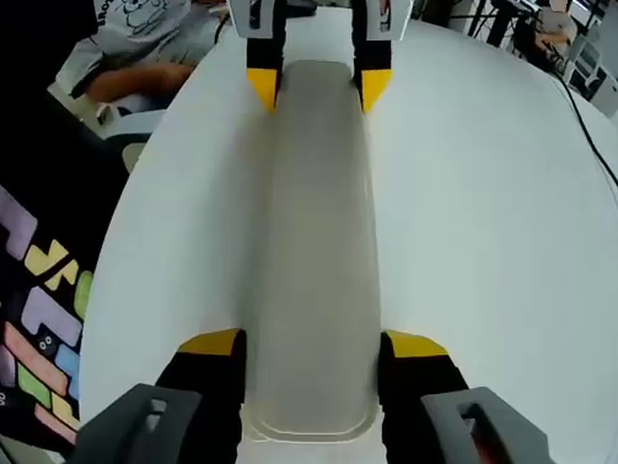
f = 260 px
**What's the distance to the surface at (398, 9) from the camera position? Report lengths in cm.**
9.9 cm

**what is distance of the surface at (429, 289) to the camera
Report lengths in cm.**
13.0 cm

**Please give distance of the surface at (118, 120) from the surface at (429, 289). Report lengths in cm.**
44.9 cm

